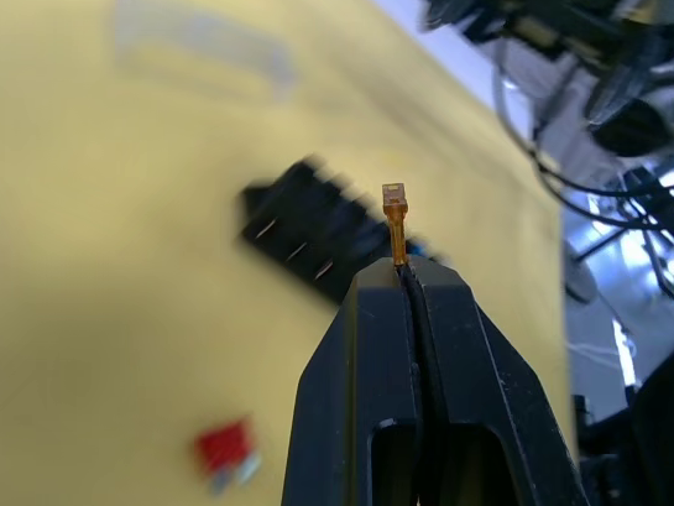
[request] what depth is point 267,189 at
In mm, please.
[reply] 225 mm, roughly.
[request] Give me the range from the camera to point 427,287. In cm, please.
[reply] About 7.6 cm.
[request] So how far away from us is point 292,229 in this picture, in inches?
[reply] Depth: 8.2 in.
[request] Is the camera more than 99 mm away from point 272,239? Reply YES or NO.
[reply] YES
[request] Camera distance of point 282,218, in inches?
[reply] It's about 8.2 in away.
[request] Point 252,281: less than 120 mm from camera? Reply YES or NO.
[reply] NO
